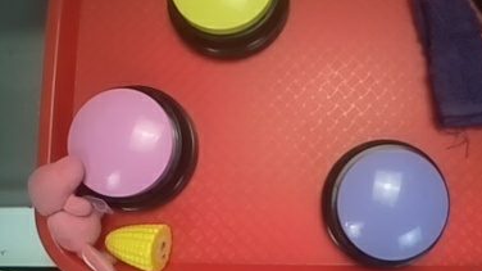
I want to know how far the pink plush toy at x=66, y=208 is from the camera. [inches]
Approximately 10.3 in
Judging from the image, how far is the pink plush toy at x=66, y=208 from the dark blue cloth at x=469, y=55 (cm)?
Approximately 28.2 cm
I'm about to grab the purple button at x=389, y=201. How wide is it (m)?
Approximately 0.079 m
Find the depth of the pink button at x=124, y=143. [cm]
Approximately 26.3 cm
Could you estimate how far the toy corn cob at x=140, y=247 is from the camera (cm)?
Approximately 26.7 cm
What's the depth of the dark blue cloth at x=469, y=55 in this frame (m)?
Approximately 0.283 m
